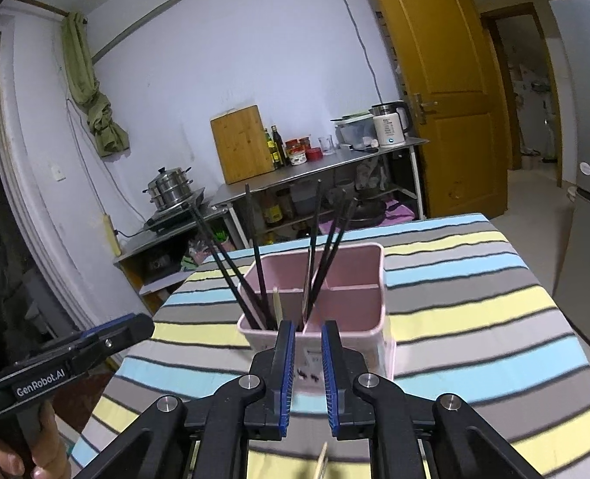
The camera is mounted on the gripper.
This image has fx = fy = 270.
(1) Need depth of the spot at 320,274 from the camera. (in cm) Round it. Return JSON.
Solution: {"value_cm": 24}
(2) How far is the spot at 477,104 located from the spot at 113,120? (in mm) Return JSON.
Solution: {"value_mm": 2399}
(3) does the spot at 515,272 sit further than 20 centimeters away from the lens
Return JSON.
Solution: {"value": true}
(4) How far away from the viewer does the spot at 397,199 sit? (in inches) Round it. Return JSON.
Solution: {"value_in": 61}
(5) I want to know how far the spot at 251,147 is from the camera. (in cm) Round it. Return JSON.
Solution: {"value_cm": 154}
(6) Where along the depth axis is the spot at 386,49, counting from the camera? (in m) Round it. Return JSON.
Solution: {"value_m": 1.42}
